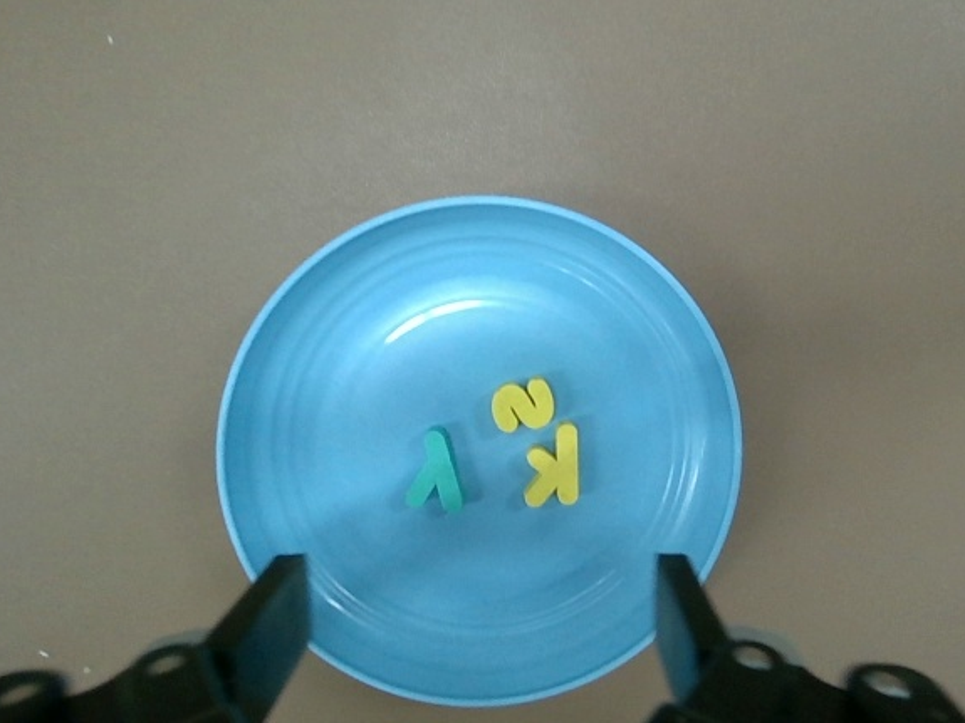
**tool tip to the blue plate @ (x=319, y=353), in tool frame
Give it in inches.**
2.7 inches left; 1.8 inches up; 3.6 inches forward.

